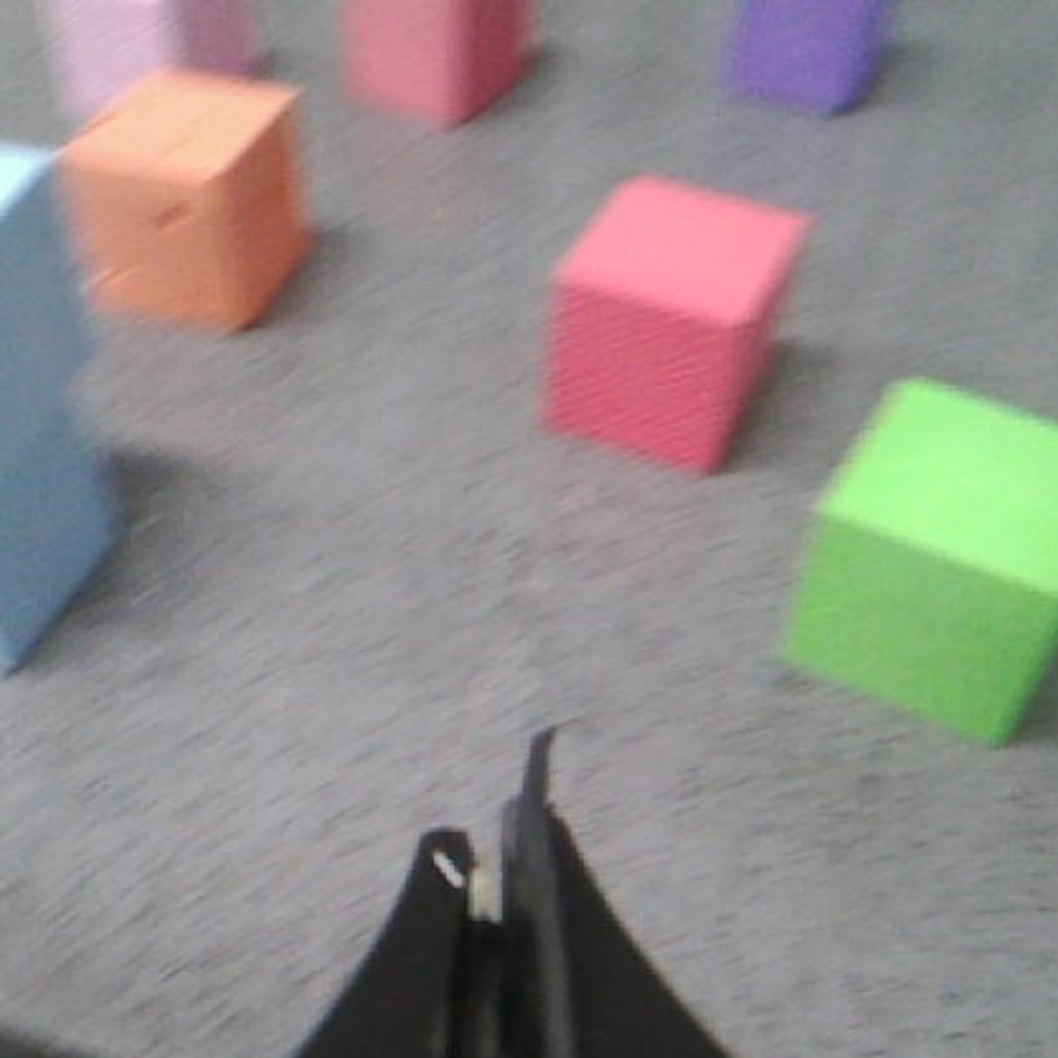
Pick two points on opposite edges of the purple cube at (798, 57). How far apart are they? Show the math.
Real span ≈ 6.5 cm
Endpoints: (729, 57), (879, 57)
Span in the image = 879 - 729 = 150 px
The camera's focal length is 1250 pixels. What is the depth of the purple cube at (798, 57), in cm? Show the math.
Distance from the camera = focal length · real span / span in the image = 1250 · 6.5 / 150 = 54.2 cm
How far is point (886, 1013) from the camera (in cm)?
28.3
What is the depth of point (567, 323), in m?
0.390
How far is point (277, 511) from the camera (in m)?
0.395
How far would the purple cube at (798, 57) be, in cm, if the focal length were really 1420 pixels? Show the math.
Distance from the camera = focal length · real span / span in the image = 1420 · 6.5 / 150 = 61.5 cm
